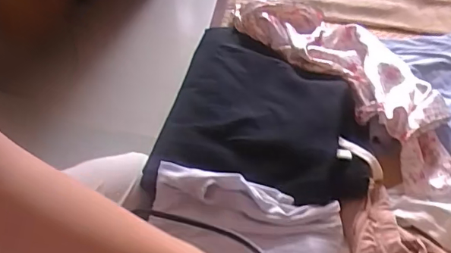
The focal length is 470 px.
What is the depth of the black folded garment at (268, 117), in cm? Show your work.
Edges: (143, 170), (368, 168)
Real size ≈ 30.9 cm
Size in pixels = sqrt((368 - 143)^2 + (170 - 168)^2) = 225 px
Depth = focal length * real size / size in pixels = 470 * 30.9 / 225 = 64.5 cm
